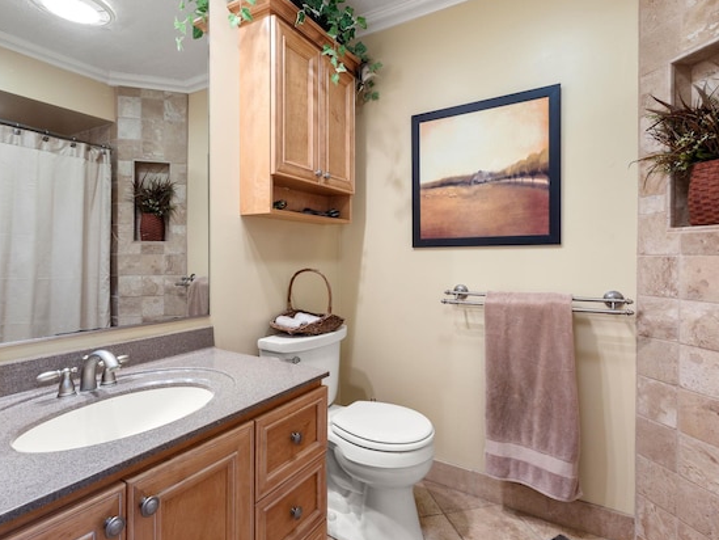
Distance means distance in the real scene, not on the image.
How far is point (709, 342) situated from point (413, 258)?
1208 millimetres

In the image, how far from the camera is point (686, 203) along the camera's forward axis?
4.68 ft

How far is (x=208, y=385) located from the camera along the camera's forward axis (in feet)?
3.56

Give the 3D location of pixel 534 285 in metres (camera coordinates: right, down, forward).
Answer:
(0.81, 0.07, 1.75)

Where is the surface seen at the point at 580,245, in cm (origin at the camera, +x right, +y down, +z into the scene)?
(96, -11, 165)

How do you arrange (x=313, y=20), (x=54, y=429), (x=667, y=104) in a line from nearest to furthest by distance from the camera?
(x=54, y=429)
(x=667, y=104)
(x=313, y=20)

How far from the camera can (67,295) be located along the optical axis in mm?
1105

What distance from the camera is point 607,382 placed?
162 centimetres

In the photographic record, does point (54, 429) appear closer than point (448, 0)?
Yes

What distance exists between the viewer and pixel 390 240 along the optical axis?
83.5 inches

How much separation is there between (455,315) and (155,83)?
164 cm

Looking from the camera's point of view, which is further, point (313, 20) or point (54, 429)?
point (313, 20)

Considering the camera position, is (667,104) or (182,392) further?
(667,104)

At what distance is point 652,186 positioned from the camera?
4.86 ft

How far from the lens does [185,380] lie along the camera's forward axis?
1.12 meters

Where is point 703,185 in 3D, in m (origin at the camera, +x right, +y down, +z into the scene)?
(1.16, -0.28, 1.28)

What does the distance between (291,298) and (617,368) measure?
1492 mm

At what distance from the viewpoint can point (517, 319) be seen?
167cm

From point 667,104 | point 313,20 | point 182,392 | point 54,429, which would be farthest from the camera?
point 313,20

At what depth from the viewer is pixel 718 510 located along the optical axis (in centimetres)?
125

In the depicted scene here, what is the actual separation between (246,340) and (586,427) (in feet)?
5.05

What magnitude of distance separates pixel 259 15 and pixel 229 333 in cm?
132

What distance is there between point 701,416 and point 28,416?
1.98 m
